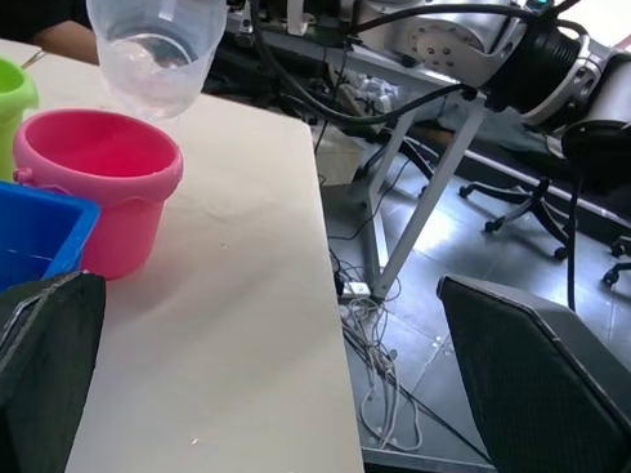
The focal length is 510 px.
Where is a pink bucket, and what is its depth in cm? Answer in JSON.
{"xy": [101, 156], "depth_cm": 38.0}
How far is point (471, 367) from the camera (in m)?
0.09
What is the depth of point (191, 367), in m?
0.32
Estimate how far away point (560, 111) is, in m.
0.35
